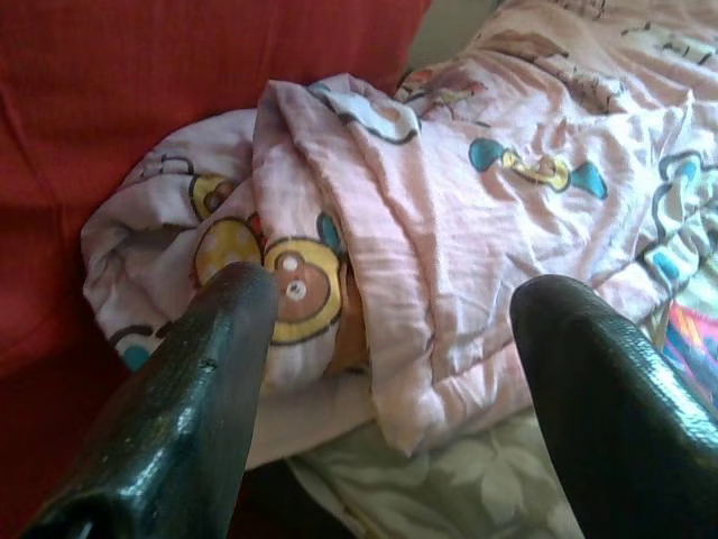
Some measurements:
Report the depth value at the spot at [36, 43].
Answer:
around 0.261 m
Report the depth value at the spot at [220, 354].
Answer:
around 0.068 m
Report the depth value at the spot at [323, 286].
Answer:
around 0.313 m
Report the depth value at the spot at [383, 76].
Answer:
around 0.743 m
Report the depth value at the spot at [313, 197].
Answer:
around 0.353 m
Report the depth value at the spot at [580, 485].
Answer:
around 0.077 m
